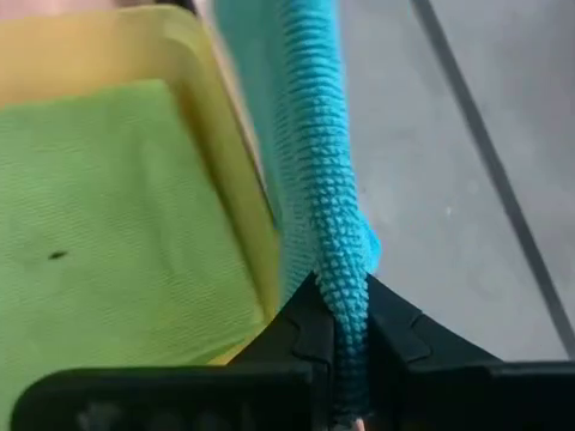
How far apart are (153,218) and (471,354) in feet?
0.59

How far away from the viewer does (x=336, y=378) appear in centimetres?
7.5

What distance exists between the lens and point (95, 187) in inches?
8.09

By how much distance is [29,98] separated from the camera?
0.22m

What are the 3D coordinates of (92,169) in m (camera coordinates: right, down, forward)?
(-0.100, -0.024, 0.206)

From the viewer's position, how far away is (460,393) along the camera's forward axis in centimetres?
4.3

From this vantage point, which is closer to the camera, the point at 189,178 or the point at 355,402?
the point at 355,402

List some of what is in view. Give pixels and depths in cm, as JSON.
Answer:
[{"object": "green towel", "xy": [71, 228], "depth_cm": 19.8}]

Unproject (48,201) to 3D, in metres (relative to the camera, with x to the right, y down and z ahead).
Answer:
(-0.117, -0.007, 0.197)

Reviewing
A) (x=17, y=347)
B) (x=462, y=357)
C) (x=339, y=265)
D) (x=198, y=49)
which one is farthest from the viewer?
(x=198, y=49)

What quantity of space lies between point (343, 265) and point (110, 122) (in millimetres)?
177

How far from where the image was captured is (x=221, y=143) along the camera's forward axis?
0.22 metres

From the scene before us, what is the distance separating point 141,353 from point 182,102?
0.455 feet

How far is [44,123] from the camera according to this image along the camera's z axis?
0.20 metres

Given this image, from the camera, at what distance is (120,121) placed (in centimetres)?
21.4

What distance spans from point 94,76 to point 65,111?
0.092ft

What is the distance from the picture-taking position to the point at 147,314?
201 millimetres

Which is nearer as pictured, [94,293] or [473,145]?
[94,293]
